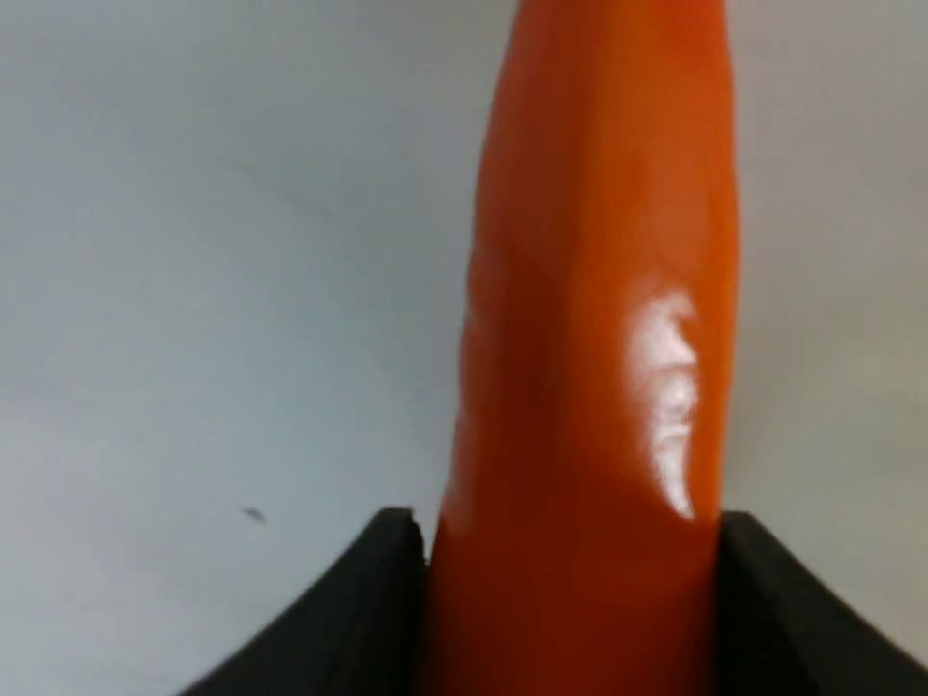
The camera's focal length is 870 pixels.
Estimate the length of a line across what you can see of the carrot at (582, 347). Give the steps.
Actual size ~ 3.0 cm
Endpoints: (462, 340), (732, 357)
Apparent size = sqrt((732 - 462)**2 + (357 - 340)**2) = 271 px
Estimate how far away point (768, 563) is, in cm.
9.8
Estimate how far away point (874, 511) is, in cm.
13.1
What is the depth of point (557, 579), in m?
0.086
